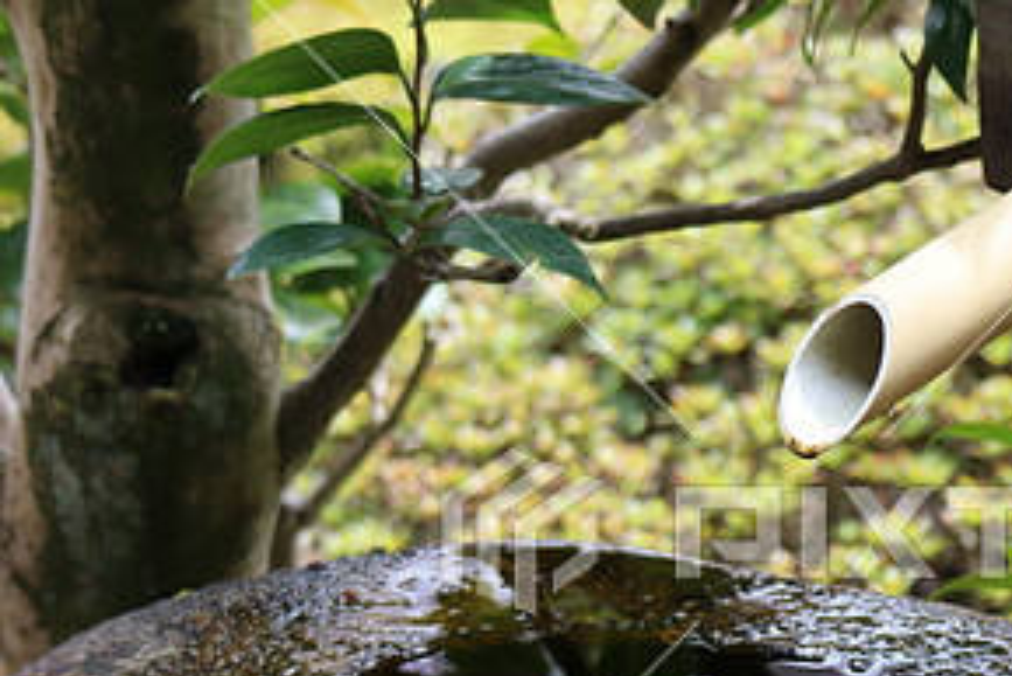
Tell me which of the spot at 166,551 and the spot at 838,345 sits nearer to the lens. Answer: The spot at 838,345.
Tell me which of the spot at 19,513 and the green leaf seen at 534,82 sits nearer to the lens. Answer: The green leaf seen at 534,82.
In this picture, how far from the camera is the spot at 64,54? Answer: 1.43 m.
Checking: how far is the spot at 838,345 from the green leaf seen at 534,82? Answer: 0.32 m.
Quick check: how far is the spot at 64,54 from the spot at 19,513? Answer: 0.24 m.
